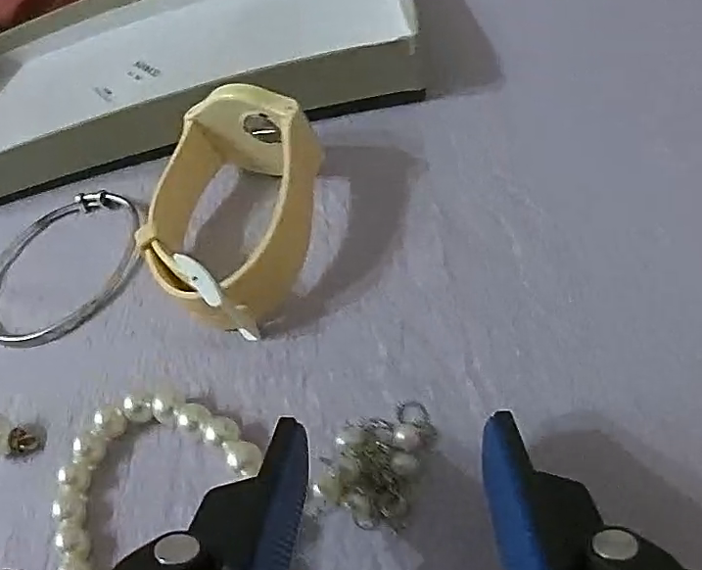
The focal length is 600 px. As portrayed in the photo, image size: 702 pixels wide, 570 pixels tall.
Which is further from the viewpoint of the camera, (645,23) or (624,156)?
(645,23)

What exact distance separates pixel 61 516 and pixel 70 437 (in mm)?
28

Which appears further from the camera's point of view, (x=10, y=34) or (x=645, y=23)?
(x=10, y=34)

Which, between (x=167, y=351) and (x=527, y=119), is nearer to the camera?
(x=167, y=351)

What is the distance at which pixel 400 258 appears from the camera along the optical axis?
177mm

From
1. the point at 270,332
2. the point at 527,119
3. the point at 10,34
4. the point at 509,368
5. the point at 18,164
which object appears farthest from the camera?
the point at 10,34

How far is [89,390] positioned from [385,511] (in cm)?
9.6

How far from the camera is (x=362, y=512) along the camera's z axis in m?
0.129

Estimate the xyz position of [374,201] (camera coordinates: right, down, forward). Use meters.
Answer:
(0.008, -0.027, 0.196)

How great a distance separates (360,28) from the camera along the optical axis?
0.281 metres

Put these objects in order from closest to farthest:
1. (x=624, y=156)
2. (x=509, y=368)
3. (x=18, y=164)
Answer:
1. (x=509, y=368)
2. (x=624, y=156)
3. (x=18, y=164)

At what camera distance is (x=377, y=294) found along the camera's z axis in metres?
0.170

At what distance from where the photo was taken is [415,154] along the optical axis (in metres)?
0.208

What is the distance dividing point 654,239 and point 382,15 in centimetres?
19.1

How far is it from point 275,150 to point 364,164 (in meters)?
0.033

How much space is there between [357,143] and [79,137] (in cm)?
11.4

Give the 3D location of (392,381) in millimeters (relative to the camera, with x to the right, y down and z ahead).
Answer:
(10, 24, 150)

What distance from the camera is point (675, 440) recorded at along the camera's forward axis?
12.3 cm

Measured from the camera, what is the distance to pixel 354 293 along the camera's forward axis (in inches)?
6.78

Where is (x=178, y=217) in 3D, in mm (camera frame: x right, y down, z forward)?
(-57, -22, 194)

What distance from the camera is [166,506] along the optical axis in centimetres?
13.8

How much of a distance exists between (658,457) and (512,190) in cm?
9.8

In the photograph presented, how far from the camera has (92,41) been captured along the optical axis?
1.180ft
